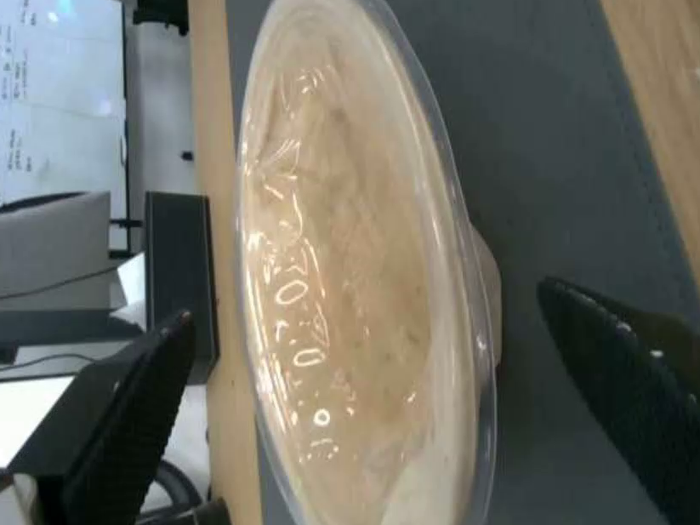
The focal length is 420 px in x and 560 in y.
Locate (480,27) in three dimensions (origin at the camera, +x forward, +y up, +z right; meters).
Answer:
(0.178, 0.075, 0.055)

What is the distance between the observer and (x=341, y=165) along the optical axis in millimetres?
192

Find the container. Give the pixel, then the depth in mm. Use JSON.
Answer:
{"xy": [355, 281], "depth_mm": 187}

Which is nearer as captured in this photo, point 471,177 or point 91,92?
point 471,177

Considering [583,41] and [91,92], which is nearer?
[583,41]

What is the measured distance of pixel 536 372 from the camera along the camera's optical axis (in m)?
0.16

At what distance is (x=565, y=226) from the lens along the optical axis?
14.7 centimetres

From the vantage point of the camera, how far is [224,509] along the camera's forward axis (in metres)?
0.55

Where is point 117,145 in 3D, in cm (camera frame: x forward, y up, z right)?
(278.4, 61.4, -161.9)

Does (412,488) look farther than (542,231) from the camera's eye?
No

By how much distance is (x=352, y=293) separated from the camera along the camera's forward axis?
0.19 metres

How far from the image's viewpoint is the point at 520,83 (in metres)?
0.16

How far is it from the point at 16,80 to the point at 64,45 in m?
0.36

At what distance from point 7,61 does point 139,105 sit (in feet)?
2.82

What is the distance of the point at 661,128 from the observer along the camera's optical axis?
0.404 ft

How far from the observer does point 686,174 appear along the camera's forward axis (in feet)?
0.39

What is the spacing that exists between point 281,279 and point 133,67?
11.877ft

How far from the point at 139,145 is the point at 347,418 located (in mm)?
3452
